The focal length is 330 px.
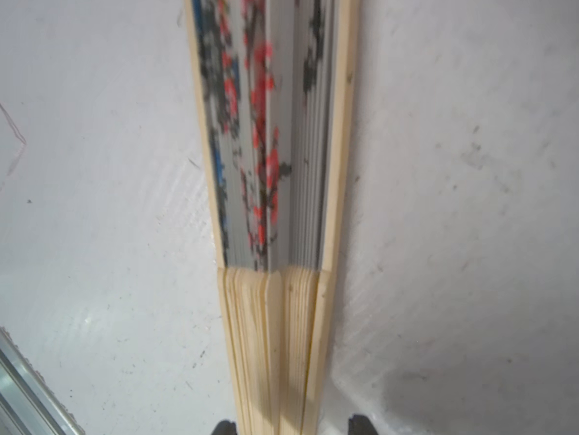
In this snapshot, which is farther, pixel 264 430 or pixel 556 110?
pixel 264 430

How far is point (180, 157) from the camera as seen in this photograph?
0.111 meters

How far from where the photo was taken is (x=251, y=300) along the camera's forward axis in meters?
0.097

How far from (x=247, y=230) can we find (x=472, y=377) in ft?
0.236

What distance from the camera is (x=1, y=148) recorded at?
0.140 metres

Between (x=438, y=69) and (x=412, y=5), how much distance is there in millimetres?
15

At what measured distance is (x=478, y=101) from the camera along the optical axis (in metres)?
0.084

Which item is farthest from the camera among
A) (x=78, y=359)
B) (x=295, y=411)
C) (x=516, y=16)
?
(x=78, y=359)

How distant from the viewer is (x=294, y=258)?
96mm

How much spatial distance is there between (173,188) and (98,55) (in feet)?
0.173

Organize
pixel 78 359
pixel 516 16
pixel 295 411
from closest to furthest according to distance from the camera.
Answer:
pixel 516 16
pixel 295 411
pixel 78 359

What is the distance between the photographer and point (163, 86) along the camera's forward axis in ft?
0.358

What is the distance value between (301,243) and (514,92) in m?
0.059

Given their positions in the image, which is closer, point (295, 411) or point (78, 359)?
point (295, 411)

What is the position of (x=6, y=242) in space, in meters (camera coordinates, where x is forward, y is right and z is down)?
(0.149, -0.141, 0.012)

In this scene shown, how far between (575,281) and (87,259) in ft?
0.529

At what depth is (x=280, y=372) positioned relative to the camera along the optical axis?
3.97 inches

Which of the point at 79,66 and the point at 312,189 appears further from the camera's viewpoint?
the point at 79,66

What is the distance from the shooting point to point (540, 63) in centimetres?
8.0

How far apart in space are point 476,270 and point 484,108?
0.037 m

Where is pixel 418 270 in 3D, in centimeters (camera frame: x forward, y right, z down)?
(9.3, 3.5, 1.4)

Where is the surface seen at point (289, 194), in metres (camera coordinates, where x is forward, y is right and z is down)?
(0.092, 0.000, -0.005)

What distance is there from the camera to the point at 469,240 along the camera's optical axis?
0.089 meters
